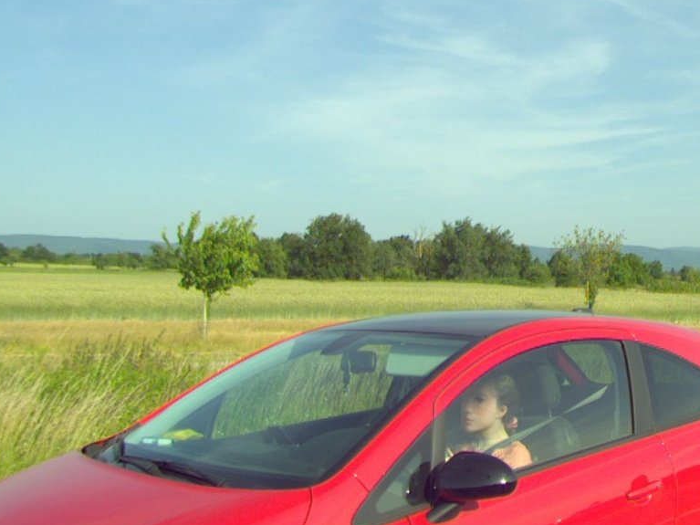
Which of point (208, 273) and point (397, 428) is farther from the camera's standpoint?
point (208, 273)

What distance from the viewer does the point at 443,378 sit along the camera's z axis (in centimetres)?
282

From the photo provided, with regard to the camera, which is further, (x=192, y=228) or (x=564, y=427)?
(x=192, y=228)

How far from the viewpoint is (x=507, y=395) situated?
3.40 metres

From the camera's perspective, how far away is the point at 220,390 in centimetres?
369

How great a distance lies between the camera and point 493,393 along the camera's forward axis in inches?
135

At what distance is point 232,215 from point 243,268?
1.73 meters

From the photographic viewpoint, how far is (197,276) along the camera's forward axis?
2987 cm

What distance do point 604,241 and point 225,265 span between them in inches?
636

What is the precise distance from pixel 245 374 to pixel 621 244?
34.6 m

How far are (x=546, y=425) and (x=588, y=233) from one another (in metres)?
33.9

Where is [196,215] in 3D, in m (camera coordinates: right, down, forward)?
(-5.00, -1.48, 30.77)

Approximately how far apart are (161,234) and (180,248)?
3.53 ft

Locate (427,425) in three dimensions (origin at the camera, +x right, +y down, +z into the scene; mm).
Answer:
(386, 777, 4412)

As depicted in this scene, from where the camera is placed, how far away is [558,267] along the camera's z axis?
125 ft

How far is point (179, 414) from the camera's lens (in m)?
3.67

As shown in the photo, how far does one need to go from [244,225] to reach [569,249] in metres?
14.7

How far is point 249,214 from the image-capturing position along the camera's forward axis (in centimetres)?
3096

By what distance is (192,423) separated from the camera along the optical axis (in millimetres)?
3588

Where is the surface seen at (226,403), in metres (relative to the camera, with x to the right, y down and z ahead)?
(-0.49, 0.54, 3.66)
